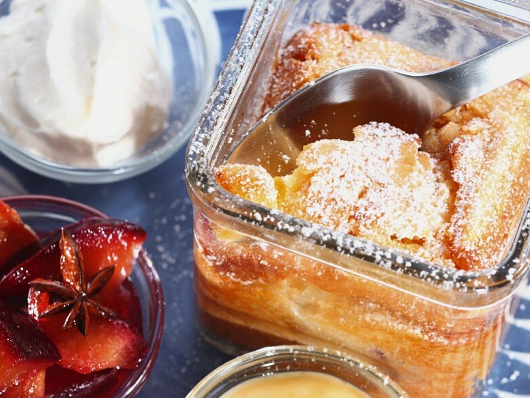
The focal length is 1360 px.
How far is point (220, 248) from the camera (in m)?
0.335
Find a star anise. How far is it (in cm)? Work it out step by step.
Location: (75, 288)
Edges: (63, 229), (84, 336)
Size in the image = sqrt((84 - 63)^2 + (336 - 229)^2) = 109 px
Actual size: about 2.8 cm
Distance from the camera = focal length * actual size / size in the image = 1360 * 2.8 / 109 = 34.9 cm
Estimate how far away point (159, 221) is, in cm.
40.0
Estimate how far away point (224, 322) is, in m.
0.366
